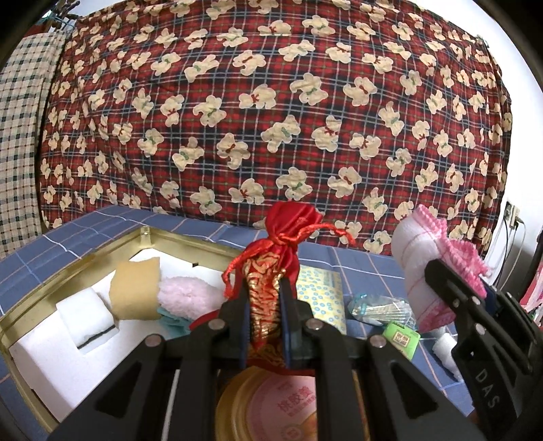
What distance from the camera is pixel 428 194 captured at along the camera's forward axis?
15.99 inches

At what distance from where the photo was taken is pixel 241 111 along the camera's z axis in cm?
36.4

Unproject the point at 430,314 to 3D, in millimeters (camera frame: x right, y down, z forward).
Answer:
(110, 56, 98)

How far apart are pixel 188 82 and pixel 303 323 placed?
487mm

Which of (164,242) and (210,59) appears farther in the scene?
(210,59)

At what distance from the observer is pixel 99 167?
18.41 inches

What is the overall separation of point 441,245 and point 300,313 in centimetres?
11.2

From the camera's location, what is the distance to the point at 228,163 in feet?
1.361

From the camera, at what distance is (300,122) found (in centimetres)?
36.8

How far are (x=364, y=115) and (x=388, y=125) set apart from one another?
64mm

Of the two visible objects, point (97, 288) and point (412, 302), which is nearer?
point (412, 302)

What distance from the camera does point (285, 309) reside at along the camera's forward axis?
8.7 centimetres

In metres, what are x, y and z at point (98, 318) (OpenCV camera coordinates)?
(-0.155, 0.080, 0.133)

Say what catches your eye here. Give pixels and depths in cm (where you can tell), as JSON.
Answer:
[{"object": "gold-rimmed tray", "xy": [190, 241], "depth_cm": 28.6}, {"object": "white foam block", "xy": [88, 315]}, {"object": "tan sponge", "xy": [136, 288], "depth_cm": 17.1}, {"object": "dotted tissue pack", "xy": [321, 292], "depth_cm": 20.5}, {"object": "pink label", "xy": [272, 407], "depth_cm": 8.9}, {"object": "clear plastic wrapper", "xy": [380, 307]}]

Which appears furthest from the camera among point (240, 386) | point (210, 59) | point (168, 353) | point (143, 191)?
point (143, 191)

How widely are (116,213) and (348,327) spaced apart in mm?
559

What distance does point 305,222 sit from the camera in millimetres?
127

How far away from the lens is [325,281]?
0.742 ft
